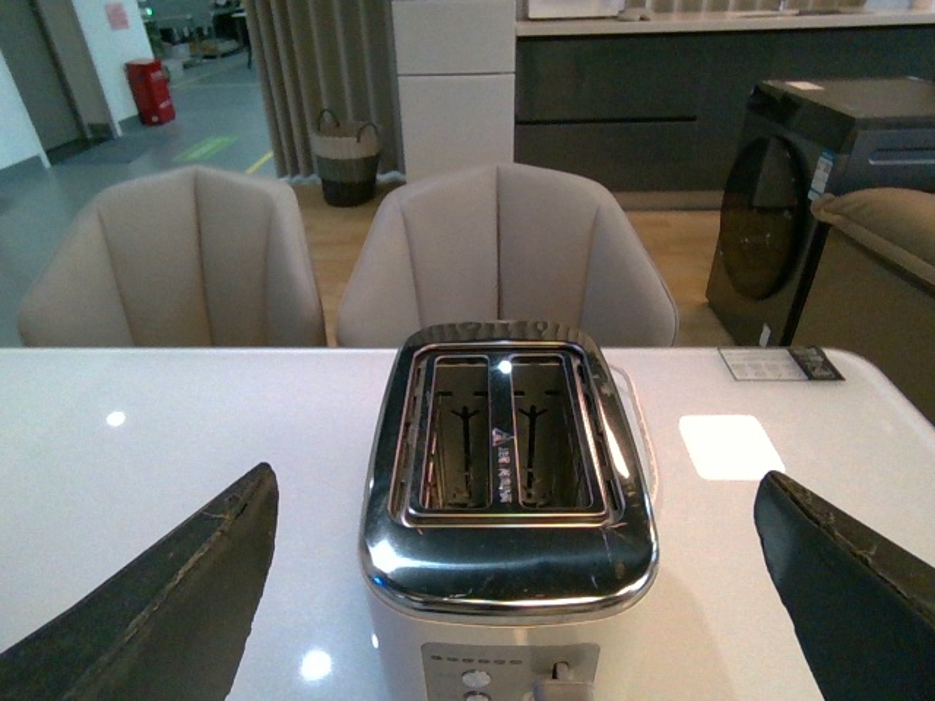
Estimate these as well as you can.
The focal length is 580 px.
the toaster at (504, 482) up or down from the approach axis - down
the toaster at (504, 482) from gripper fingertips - 220 millimeters
